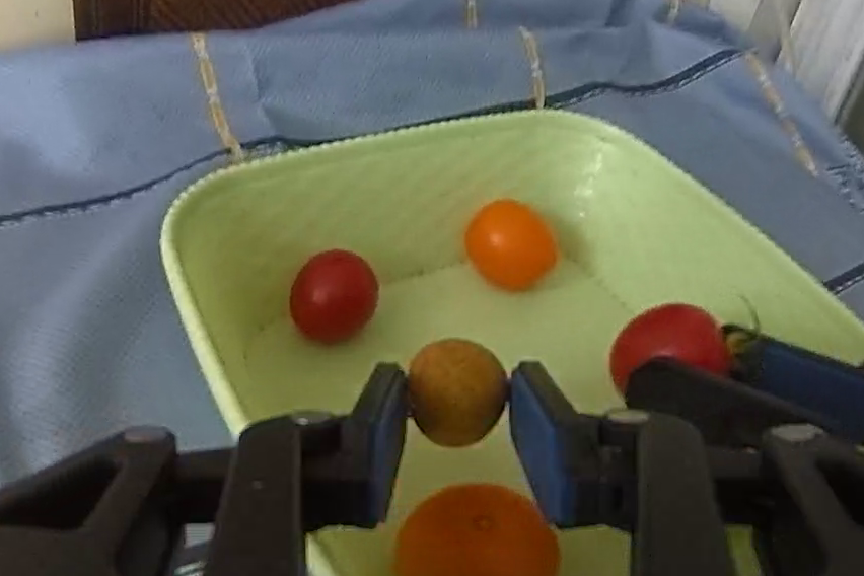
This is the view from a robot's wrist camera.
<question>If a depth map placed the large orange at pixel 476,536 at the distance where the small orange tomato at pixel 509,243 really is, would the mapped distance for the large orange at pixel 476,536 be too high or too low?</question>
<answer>too high</answer>
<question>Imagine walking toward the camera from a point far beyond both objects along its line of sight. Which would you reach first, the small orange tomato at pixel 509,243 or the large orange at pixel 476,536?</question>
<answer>the small orange tomato</answer>
